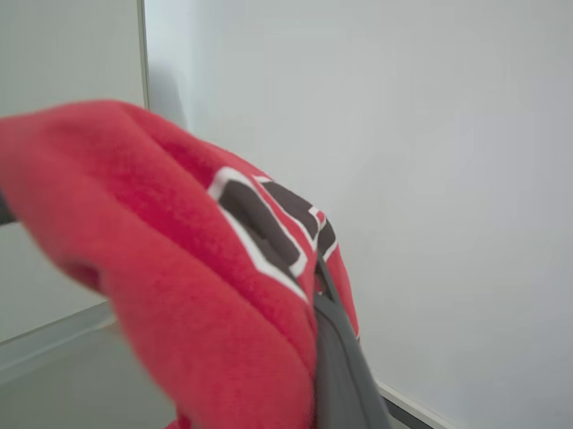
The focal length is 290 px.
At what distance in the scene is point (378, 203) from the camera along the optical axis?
55.1cm

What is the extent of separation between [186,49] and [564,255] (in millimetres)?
986

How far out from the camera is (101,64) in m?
0.585

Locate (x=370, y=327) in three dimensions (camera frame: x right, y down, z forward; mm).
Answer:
(184, 250, 617)

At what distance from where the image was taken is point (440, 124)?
1.485 feet

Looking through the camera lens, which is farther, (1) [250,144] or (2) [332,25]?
(1) [250,144]

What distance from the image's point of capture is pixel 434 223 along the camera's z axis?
48.5 centimetres

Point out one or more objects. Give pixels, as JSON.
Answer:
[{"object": "fabric", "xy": [159, 250]}]

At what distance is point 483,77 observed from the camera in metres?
0.401

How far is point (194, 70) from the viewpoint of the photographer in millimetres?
867

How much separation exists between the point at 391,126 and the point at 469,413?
55.8cm

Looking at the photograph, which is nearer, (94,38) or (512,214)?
(512,214)

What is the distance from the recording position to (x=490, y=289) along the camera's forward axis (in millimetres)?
439

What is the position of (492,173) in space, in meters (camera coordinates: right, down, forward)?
(0.303, -0.061, 0.414)

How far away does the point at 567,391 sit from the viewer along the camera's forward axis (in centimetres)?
38.1

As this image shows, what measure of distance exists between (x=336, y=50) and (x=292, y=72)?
0.378ft

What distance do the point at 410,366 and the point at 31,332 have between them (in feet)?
2.547
